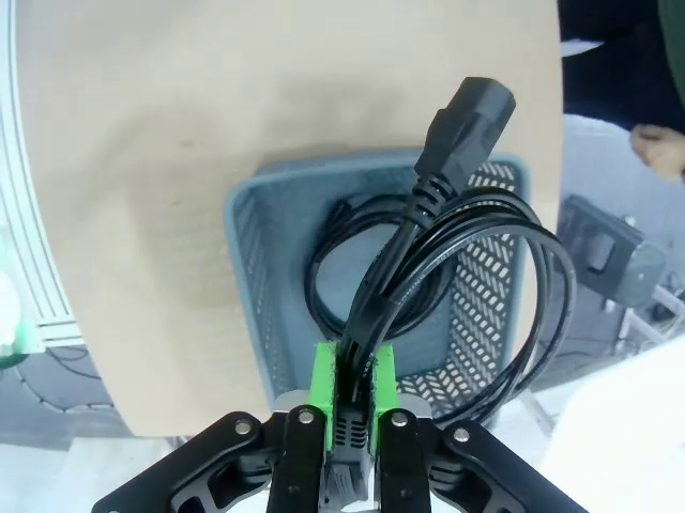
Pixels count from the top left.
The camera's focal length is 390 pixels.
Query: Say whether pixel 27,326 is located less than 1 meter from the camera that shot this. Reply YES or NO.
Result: YES
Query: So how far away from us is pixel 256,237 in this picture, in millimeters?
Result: Roughly 337 millimeters from the viewpoint.
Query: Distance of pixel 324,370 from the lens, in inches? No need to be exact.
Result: About 5 inches from the camera.
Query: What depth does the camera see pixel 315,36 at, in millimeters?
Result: It's 313 millimeters away.
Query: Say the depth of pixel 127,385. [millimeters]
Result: Its depth is about 424 millimeters.
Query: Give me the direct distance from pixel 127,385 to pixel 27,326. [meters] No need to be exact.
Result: 0.29 meters or so.
